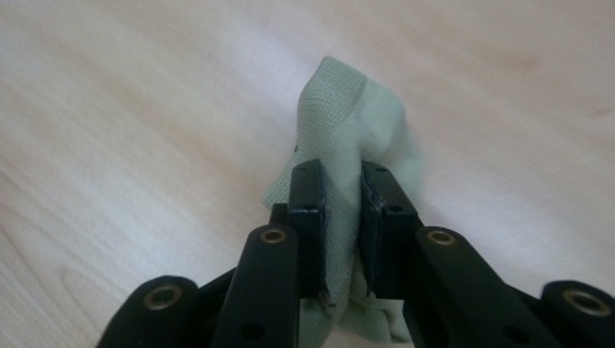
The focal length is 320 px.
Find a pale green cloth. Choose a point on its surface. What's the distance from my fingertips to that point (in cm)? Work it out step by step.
Where the fingertips would meet: pixel (331, 192), depth: about 11.2 cm
Pale green cloth: pixel (351, 119), depth: about 10.9 cm
Ahead = object depth - fingertip depth = 10.9 - 11.2 = -0.3 cm
Right of the fingertips: about 0.7 cm
Down from the fingertips: about -2.5 cm
Total distance = sqrt(ahead^2 + right^2 + down^2) = sqrt((-0.3)^2 + 0.7^2 + (-2.5)^2) = 2.6 cm
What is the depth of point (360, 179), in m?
0.10
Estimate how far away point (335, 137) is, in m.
0.10
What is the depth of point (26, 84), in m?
0.16
